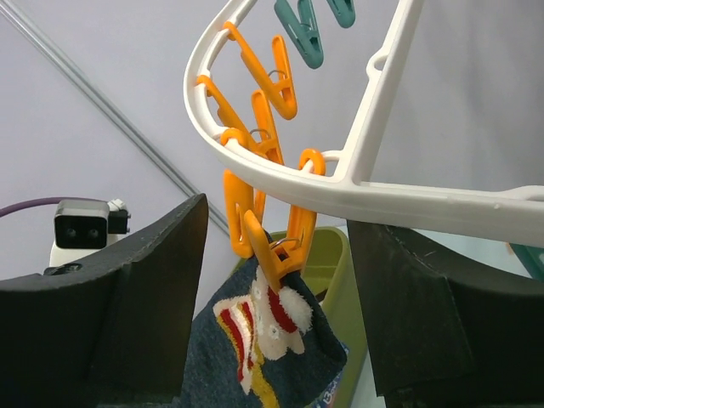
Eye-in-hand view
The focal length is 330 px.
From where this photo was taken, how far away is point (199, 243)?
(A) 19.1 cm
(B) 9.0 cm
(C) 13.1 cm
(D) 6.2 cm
C
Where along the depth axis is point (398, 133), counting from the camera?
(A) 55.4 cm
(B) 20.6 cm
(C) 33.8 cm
A
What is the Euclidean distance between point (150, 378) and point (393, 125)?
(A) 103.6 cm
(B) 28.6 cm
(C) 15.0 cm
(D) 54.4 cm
D
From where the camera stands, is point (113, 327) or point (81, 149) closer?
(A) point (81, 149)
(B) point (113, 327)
B
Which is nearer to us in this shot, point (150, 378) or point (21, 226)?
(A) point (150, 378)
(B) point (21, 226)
A
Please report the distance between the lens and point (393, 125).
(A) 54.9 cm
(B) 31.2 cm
A
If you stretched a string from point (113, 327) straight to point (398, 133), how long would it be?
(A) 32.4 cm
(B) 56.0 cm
B
